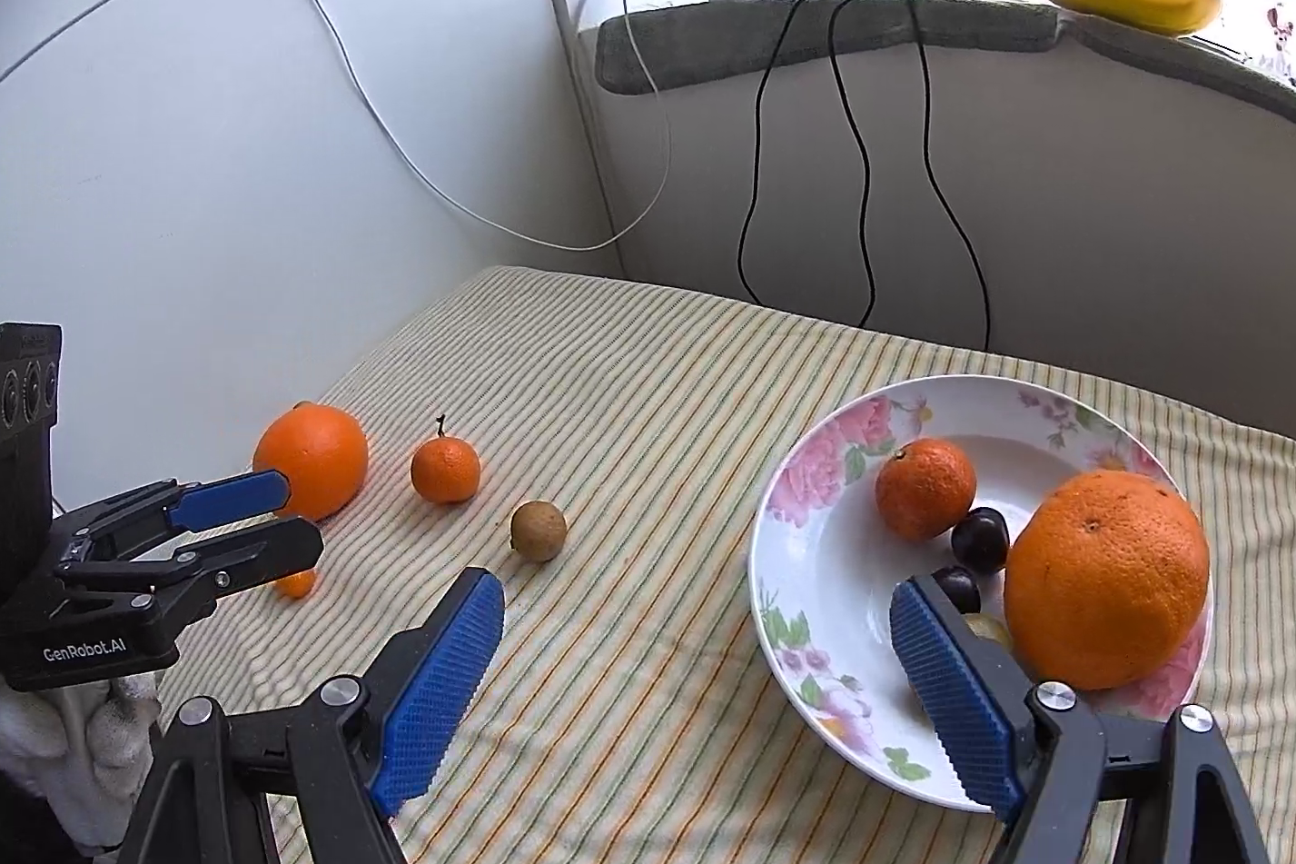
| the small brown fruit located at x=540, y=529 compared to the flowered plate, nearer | The flowered plate. |
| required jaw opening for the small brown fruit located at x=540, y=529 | 2.4 centimeters. |
